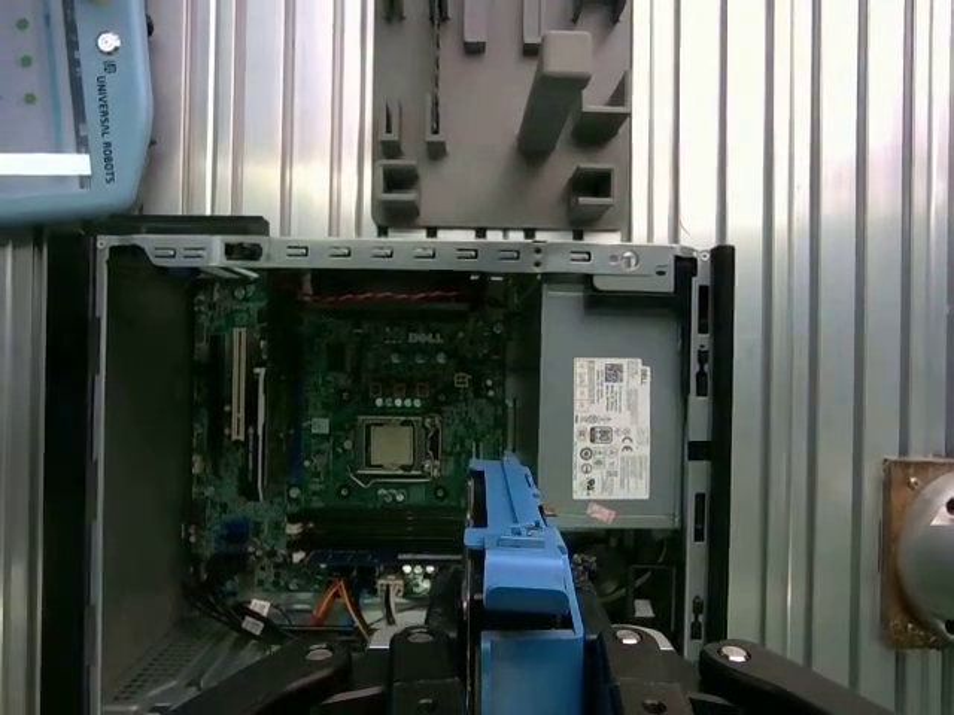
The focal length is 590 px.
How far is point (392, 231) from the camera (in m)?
0.474
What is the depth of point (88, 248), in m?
0.305
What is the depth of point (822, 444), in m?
0.486
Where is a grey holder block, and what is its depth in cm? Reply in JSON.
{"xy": [564, 66], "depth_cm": 33.5}
